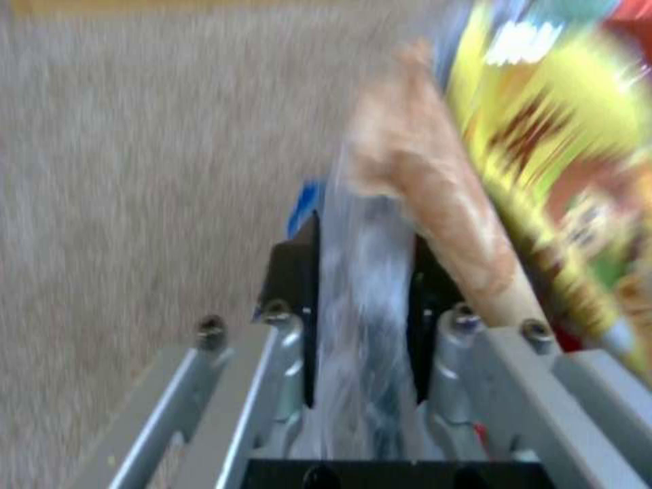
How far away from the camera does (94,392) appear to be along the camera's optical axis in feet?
0.898

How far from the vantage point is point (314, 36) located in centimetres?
44.5

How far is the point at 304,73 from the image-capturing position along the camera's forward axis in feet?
1.389

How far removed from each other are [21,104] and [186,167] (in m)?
0.160

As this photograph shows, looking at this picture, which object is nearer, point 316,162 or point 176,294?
point 176,294

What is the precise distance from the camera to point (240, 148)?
0.371 m

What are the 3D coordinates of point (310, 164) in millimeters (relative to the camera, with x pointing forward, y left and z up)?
(388, 17, 73)

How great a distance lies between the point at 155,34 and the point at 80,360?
0.917 feet

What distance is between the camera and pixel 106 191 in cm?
32.1

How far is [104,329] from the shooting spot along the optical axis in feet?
0.945

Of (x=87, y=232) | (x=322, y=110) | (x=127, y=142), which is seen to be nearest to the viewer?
(x=87, y=232)

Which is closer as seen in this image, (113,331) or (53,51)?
(113,331)

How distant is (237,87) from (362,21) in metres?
0.206

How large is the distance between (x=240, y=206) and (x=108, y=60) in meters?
0.191

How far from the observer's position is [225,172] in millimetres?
358

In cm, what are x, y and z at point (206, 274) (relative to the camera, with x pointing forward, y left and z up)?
(32.4, 11.6, -2.1)

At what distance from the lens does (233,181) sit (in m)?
0.358
